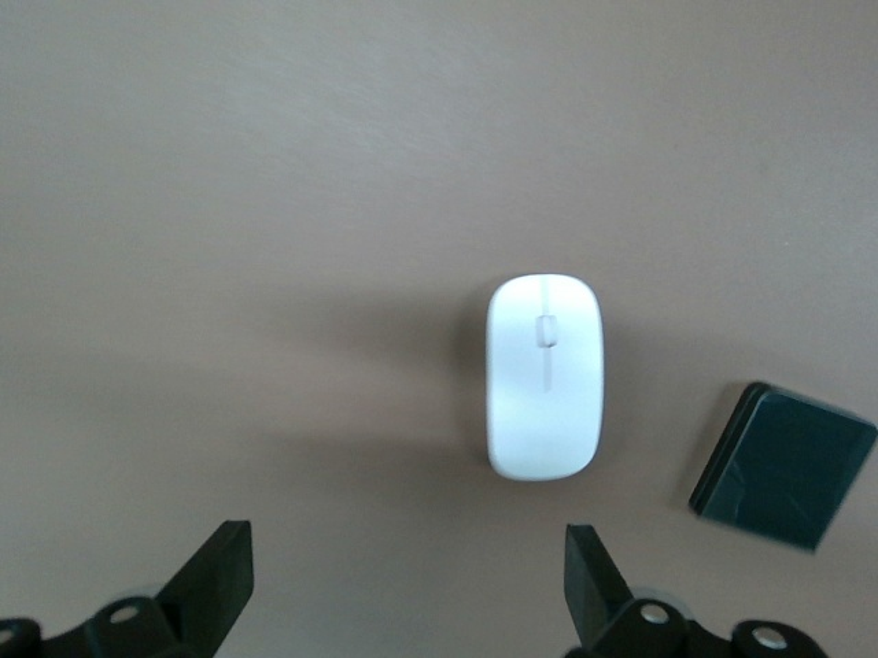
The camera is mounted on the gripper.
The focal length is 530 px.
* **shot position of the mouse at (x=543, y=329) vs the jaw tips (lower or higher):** higher
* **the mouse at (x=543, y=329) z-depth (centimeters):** 26.9
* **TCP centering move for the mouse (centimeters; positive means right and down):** (+6.1, -5.5)
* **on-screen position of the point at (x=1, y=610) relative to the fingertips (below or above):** below
